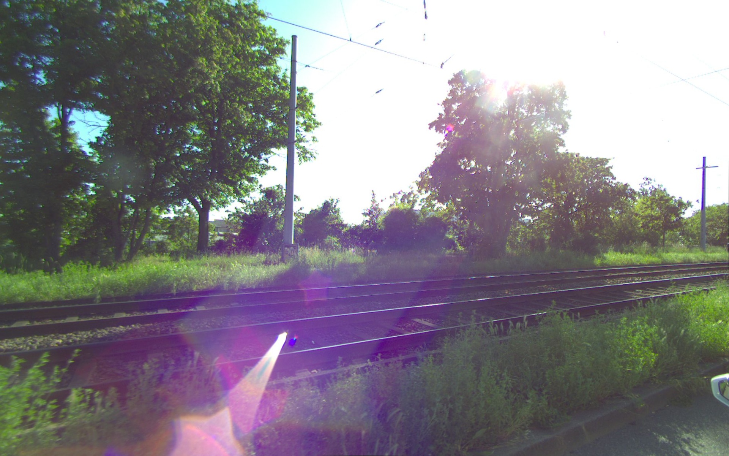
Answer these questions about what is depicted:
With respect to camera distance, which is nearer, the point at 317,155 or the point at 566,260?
the point at 566,260

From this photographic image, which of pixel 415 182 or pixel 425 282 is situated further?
pixel 415 182

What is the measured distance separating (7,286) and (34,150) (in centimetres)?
838

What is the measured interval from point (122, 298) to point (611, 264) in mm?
17885

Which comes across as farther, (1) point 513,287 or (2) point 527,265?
(2) point 527,265

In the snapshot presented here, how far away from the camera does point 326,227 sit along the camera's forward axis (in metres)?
28.1

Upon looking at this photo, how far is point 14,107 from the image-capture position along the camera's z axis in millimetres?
12970

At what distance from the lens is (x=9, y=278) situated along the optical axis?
7.30 m

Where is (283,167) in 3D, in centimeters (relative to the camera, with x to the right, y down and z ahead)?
(-408, -298, 1831)

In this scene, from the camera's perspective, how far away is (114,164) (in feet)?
50.3

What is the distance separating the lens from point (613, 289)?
986cm

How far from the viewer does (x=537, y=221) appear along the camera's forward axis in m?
42.0

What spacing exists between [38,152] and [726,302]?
1868 cm

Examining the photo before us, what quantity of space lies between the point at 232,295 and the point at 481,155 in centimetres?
1757

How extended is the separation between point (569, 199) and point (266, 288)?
3931cm

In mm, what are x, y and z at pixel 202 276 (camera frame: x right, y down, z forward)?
(-3970, 1052, 9022)

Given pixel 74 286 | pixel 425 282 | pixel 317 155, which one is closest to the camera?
pixel 74 286

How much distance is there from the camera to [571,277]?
12.1 metres

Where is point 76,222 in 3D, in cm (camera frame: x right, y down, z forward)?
(-1925, -55, 2475)

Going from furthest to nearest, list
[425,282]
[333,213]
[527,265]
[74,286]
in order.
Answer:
[333,213], [527,265], [425,282], [74,286]

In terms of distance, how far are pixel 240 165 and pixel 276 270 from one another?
43.1 feet

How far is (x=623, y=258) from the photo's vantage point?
61.0 feet

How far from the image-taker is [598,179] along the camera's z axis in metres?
40.4
